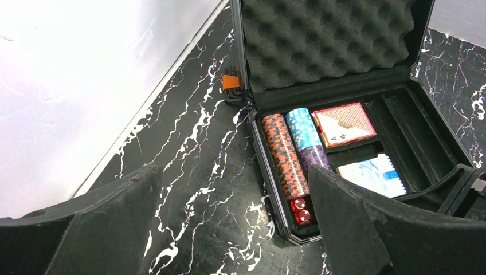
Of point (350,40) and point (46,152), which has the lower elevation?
point (46,152)
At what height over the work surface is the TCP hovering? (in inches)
roughly 9.8 inches
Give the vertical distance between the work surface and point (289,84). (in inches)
roughly 2.3 inches
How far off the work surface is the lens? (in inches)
roughly 15.5 inches
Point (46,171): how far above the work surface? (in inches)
roughly 2.0 inches
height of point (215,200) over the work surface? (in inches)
roughly 0.0 inches
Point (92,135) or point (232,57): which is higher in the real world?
point (92,135)
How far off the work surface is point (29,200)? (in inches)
roughly 1.6 inches
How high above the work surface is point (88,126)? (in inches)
roughly 1.8 inches
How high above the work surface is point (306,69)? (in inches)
roughly 2.8 inches
